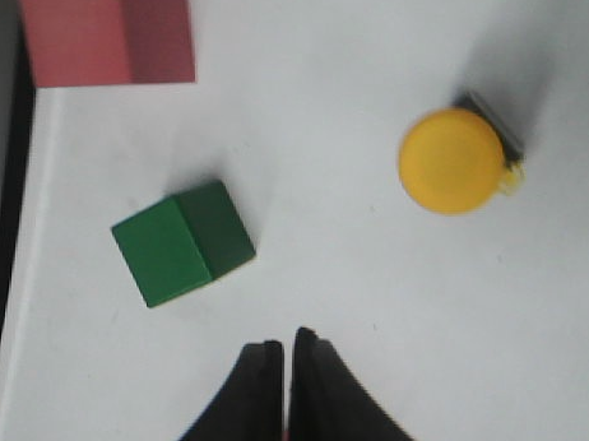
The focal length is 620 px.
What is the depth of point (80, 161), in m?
0.40
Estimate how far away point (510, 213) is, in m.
0.29
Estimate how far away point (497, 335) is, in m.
0.30
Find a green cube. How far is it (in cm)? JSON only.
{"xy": [186, 241], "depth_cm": 31.2}
